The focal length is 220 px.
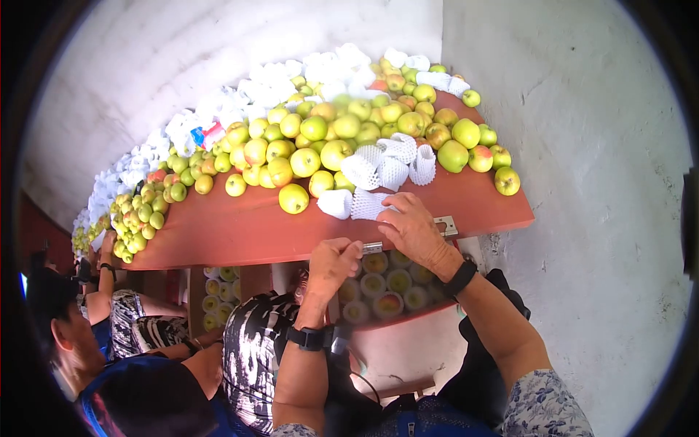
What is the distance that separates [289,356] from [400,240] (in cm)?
25.2

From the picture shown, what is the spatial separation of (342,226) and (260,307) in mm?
252

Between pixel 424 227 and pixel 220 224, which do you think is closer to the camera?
pixel 424 227

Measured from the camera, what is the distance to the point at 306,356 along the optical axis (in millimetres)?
284

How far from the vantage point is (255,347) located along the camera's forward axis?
1.204ft

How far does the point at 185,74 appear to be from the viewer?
1.976 ft

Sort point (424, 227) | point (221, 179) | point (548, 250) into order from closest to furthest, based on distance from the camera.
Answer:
1. point (424, 227)
2. point (548, 250)
3. point (221, 179)

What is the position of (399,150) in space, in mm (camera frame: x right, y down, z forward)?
(83, -151, 439)

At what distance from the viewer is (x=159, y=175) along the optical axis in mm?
647

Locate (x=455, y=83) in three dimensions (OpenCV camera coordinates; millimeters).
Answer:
(317, -463, 584)

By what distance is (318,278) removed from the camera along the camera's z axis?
32.1cm

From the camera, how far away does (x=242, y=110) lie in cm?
64.0

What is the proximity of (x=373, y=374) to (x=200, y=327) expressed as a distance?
2.254ft

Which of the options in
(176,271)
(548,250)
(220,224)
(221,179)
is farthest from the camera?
(176,271)

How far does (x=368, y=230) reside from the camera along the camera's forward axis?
1.540 ft

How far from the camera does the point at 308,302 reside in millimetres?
310

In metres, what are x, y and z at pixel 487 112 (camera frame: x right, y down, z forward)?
(0.406, -0.353, 0.557)

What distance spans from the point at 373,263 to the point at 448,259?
434 millimetres

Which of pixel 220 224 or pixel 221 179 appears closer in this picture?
pixel 220 224

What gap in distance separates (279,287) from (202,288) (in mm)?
332

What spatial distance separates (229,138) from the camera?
0.53 meters

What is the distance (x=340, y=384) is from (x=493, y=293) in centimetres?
31.7
